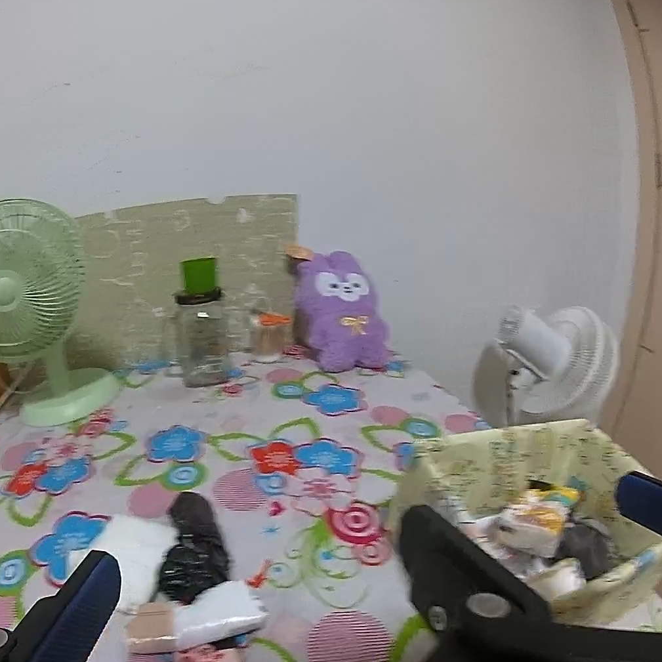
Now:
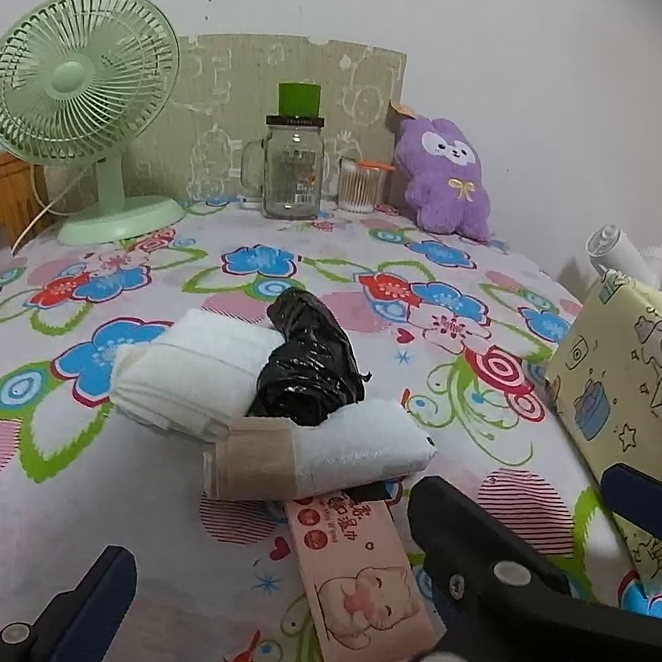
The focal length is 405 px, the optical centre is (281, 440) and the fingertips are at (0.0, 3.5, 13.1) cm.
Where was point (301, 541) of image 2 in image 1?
out of view
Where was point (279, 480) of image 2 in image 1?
[165, 641]
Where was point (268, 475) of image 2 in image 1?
[159, 639]
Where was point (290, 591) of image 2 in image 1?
out of view
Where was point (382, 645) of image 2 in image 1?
out of view
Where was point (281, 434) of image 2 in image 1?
[166, 613]
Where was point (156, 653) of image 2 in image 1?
out of view
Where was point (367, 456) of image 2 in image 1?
[218, 624]
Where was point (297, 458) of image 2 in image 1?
[175, 628]
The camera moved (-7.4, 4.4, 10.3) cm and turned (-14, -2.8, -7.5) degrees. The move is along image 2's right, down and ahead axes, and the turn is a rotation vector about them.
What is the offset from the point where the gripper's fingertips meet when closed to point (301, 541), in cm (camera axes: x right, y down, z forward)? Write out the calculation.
Match in image 1: out of view, so can't triangulate
Depth by eye ≈ 14.6 cm
Right of the camera = (x - centre x) * depth / focal length = (301 - 281) * 14.6 / 405 = 0.7 cm
Down from the camera = (y - centre y) * depth / focal length = (541 - 440) * 14.6 / 405 = 3.6 cm
Offset = (right, down, depth) - fingertips = (0.7, 3.6, 14.6) - (0.0, 3.5, 13.1) = (0.7, 0.1, 1.5) cm
Between the fingers? maybe
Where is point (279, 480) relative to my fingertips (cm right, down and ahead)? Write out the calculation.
Match in image 1: (165, 641)
Lens distortion: too large to triangulate
Depth by eye ≈ 15.3 cm
Right of the camera = (x - centre x) * depth / focal length = (279 - 281) * 15.3 / 405 = -0.1 cm
Down from the camera = (y - centre y) * depth / focal length = (480 - 440) * 15.3 / 405 = 1.5 cm
Offset = (right, down, depth) - fingertips = (-0.1, 1.5, 15.3) - (0.0, 3.5, 13.1) = (-0.1, -2.0, 2.2) cm
Between the fingers? no
